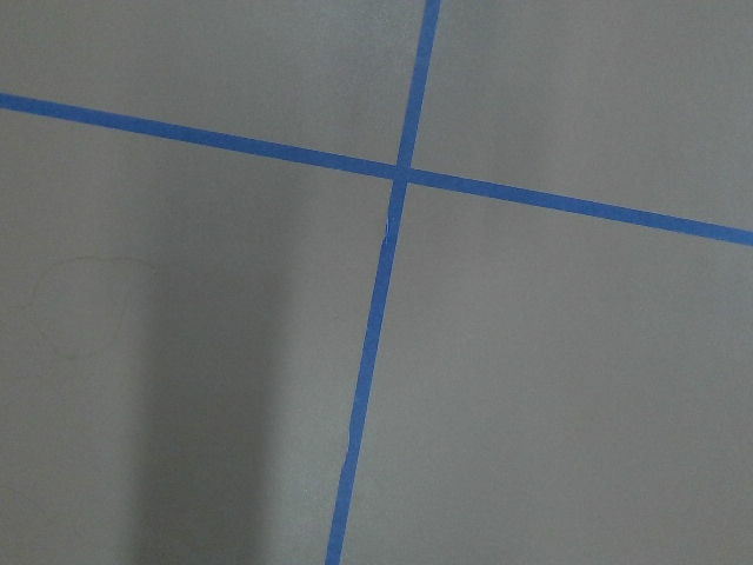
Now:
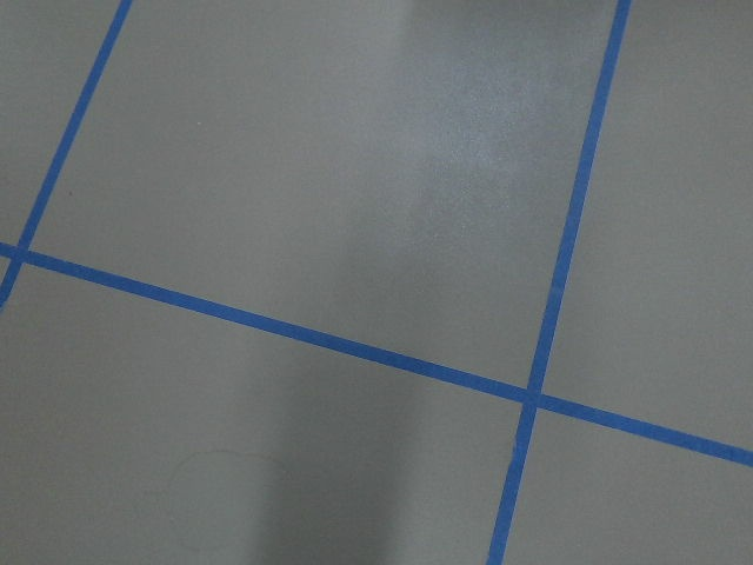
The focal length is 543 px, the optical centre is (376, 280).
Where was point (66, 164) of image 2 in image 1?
out of view
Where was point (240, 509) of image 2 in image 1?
[117, 311]
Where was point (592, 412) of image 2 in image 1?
[461, 182]
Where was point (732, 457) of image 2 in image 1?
[592, 212]
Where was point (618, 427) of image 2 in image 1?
[486, 194]
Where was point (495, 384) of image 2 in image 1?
[365, 163]
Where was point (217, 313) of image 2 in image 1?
[59, 114]
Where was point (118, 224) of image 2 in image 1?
out of view
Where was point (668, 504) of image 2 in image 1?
[534, 261]
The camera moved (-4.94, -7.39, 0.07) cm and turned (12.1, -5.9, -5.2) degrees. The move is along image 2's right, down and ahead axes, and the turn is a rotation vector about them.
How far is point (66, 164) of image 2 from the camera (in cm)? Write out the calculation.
In image 1: out of view, so can't triangulate
Estimated depth ≈ 43.5 cm
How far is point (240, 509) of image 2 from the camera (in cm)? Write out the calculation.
In image 1: (117, 311)
Lens distortion: small
Corrected for the turn = (117, 311) rotated by (-12.1, 5.9, 5.2) degrees = (169, 404)
Disparity in y = 404 − 509 = -105 px
Pixels from centre = 404 − 280 = 124 px
Depth = (focal length × move down − pixels from centre × move ahead) ÷ disparity = (543 × (-7.39) − 124 × 0.07) ÷ (-105) = (-4012.77 − 8.68) ÷ (-105) = -4021.45 ÷ (-105) = 38.3 cm
